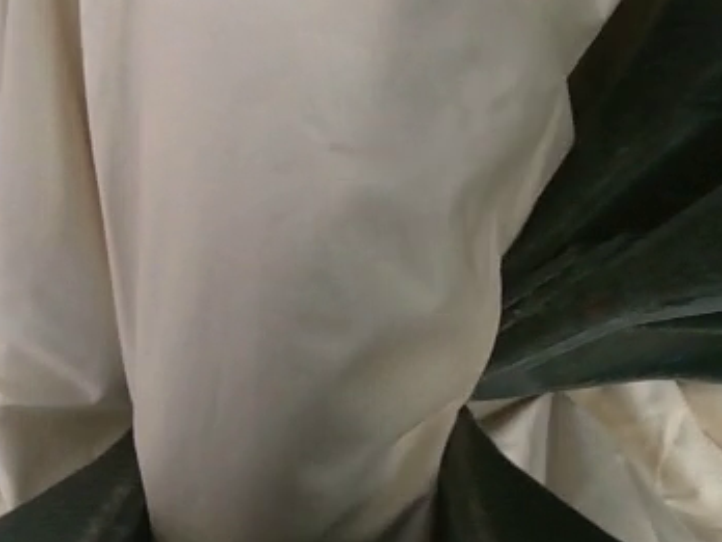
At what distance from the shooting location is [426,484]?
100 millimetres

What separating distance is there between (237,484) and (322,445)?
0.034 feet

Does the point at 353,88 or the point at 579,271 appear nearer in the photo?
the point at 353,88

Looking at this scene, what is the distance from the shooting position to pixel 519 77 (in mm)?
85

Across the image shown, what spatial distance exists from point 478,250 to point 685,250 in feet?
0.070

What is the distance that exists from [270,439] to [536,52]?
1.80 inches

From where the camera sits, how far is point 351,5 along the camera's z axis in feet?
0.262

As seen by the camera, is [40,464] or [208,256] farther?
[40,464]

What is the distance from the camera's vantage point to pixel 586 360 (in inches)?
4.75

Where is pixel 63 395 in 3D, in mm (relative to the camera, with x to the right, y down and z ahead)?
(-39, 16, 117)

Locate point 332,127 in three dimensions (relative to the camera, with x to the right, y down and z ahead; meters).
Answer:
(-0.003, -0.013, 0.081)

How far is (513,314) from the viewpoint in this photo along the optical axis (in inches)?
4.57

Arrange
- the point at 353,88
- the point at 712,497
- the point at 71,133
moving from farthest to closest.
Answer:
the point at 712,497 > the point at 71,133 > the point at 353,88

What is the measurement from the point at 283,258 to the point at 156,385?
0.070ft

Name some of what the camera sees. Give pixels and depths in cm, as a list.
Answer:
- beige fabric (276,262): 8.5 cm

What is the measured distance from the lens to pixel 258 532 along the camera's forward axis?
9.4 cm

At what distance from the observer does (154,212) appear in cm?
9.0

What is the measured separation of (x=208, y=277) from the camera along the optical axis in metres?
0.088
